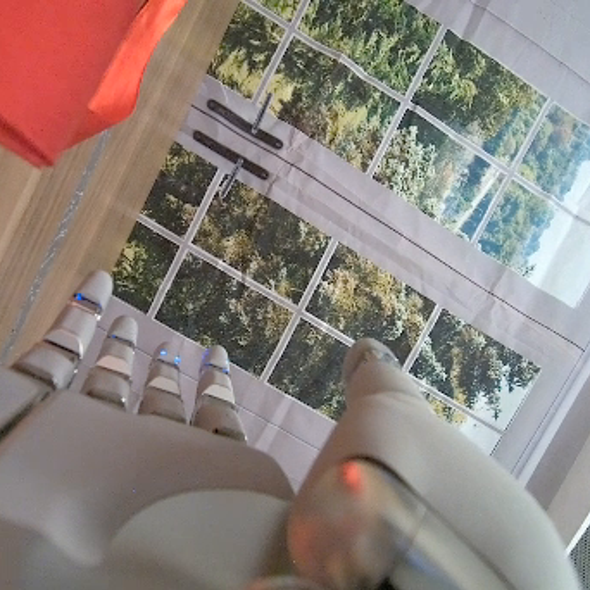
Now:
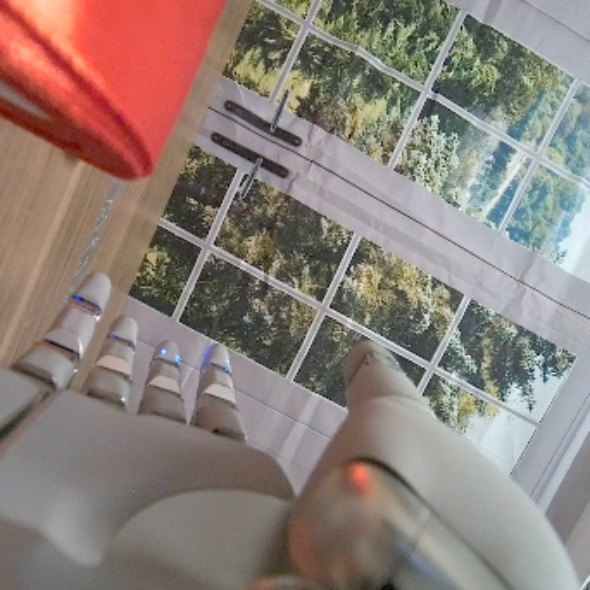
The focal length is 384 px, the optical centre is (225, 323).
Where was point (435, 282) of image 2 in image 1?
[409, 290]
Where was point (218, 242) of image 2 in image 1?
[196, 240]
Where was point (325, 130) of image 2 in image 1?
[306, 134]
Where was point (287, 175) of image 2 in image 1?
[267, 177]
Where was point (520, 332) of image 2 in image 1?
[488, 342]
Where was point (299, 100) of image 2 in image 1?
[281, 104]
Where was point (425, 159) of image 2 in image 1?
[402, 169]
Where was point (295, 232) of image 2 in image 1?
[274, 234]
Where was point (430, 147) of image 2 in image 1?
[408, 157]
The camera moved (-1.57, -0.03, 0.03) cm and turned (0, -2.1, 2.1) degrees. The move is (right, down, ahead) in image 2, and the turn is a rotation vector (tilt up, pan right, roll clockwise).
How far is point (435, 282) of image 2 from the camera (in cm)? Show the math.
In image 1: (409, 290)
Lens distortion: small
Without the rotation = (409, 290) rotated by (0, 2.1, -2.1) degrees = (425, 282)
Disparity in x = 425 - 435 = -10 px
Pixels from centre = 425 - 225 = 200 px
Depth = (focal length * move right - pixels from centre * move ahead) / disparity = (384 * (-1.57) - 200 * 0.03) / (-10) = (-602.88 - 6) / (-10) = -608.88 / (-10) = 60.9 cm
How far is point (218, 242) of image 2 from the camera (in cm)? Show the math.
In image 1: (196, 240)
Lens distortion: small, but non-square pixels can throw off triangulation
Estimated depth: about 58.4 cm
